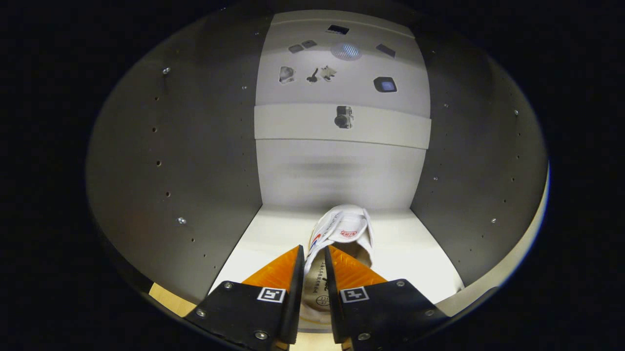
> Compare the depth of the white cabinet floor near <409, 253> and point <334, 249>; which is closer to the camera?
point <334, 249>
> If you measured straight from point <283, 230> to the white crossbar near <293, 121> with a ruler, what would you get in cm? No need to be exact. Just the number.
21
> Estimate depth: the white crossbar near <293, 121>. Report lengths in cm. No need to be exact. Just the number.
25
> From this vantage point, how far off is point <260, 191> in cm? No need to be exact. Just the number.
31
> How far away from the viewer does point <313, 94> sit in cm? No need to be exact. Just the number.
24
